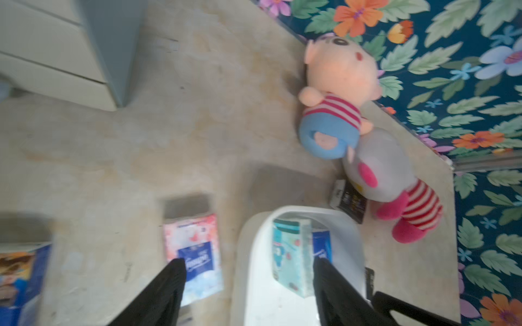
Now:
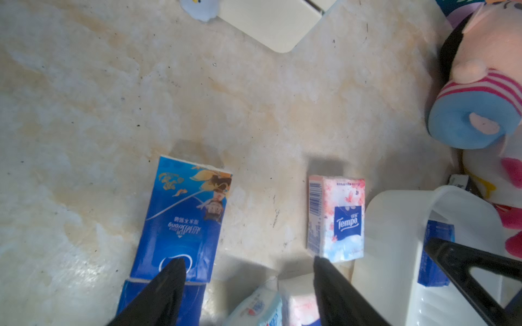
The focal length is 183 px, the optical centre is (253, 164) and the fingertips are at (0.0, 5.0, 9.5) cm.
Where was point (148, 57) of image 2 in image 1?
out of view
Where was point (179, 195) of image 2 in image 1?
out of view
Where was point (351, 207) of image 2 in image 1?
[198, 245]
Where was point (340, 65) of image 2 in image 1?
[192, 108]
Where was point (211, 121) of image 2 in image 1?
[29, 193]
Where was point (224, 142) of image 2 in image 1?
[49, 210]
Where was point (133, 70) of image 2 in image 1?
out of view
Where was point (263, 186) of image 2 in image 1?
[107, 242]
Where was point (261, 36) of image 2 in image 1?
[82, 101]
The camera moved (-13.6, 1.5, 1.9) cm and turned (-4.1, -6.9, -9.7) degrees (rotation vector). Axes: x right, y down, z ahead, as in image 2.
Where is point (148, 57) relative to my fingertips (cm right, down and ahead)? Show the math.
Same point in image 1: out of view, so can't triangulate
Estimated depth: about 14.2 cm
Right of the camera: about -8.2 cm
Down from the camera: about -7.8 cm
Offset = (right, down, depth) - fingertips = (-8.2, -7.8, 14.2) - (0.0, 5.0, 9.5) = (-8.2, -12.8, 4.7) cm
Would closing now pinch that exact spot? no
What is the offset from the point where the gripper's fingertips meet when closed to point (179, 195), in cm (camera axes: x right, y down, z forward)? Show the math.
Same point in image 1: out of view, so can't triangulate
Estimated depth: about 12.1 cm
Right of the camera = (x - centre x) * depth / focal length = (179 - 253) * 12.1 / 183 = -4.9 cm
Down from the camera = (y - centre y) * depth / focal length = (195 - 164) * 12.1 / 183 = 2.0 cm
Offset = (right, down, depth) - fingertips = (-4.9, 2.0, 12.1) - (0.0, 5.0, 9.5) = (-4.9, -3.0, 2.6) cm
Would closing now pinch that exact spot? no
